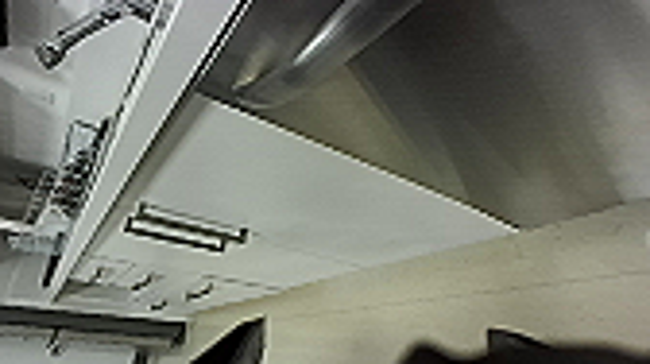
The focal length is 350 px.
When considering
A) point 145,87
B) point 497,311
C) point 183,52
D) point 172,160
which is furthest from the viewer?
point 497,311

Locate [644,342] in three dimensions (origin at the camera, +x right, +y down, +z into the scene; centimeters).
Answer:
(59.6, 30.1, 64.9)

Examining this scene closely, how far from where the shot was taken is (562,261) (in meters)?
0.785

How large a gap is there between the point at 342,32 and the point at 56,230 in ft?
5.762

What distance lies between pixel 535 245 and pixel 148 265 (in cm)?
117.9

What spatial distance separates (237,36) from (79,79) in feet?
4.568

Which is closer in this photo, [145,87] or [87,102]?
[145,87]

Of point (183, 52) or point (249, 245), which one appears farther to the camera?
point (249, 245)

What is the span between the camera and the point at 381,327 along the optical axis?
44.16 inches

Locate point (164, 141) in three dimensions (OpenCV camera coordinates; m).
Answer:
(-0.236, -0.060, 0.517)

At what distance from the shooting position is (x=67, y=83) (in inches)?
54.55

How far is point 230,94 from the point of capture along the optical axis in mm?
378

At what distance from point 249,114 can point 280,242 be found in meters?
0.546

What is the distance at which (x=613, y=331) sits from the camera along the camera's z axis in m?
0.686

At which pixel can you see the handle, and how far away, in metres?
[311, 48], 0.260 metres

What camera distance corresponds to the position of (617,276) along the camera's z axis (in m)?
0.707

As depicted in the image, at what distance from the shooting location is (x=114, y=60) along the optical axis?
126.0 cm

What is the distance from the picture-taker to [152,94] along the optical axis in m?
0.379
